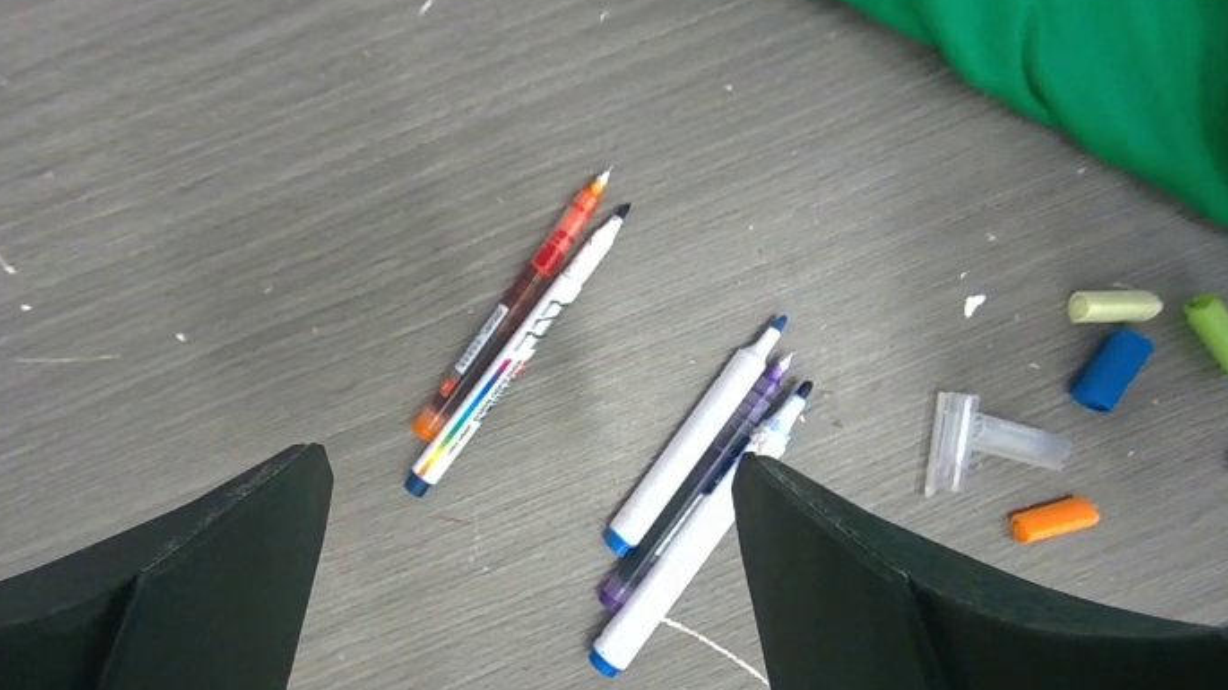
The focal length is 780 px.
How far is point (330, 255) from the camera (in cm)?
28.6
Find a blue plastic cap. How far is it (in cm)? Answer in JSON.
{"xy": [1112, 370], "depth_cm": 30.3}
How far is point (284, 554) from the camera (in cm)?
12.5
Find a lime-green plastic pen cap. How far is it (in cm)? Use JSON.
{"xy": [1207, 312], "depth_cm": 30.4}
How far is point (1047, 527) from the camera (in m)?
0.311
